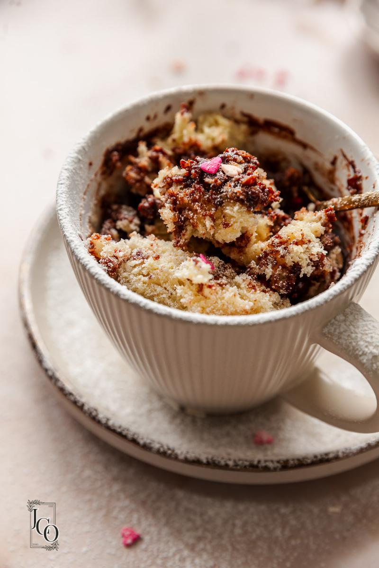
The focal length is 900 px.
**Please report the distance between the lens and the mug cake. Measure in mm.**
253

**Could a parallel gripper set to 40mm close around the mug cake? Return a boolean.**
false

